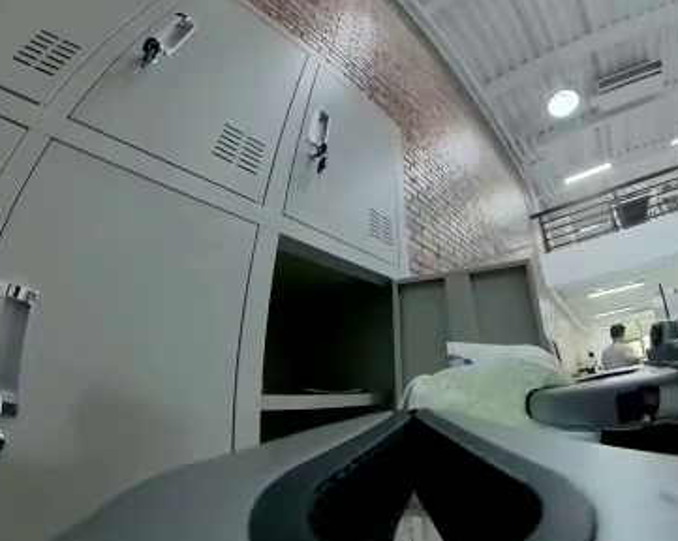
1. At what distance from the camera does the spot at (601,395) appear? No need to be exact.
5 inches from the camera.
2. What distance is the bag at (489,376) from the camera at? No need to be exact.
Looks like 7 inches.
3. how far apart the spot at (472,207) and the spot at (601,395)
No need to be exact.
Straight line: 96 inches.
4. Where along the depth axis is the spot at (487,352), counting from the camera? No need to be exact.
I'd estimate 8 inches.
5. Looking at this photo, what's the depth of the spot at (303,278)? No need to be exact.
Its depth is about 20 inches.
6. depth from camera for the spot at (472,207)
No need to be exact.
It's about 89 inches away.
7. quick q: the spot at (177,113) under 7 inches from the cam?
No
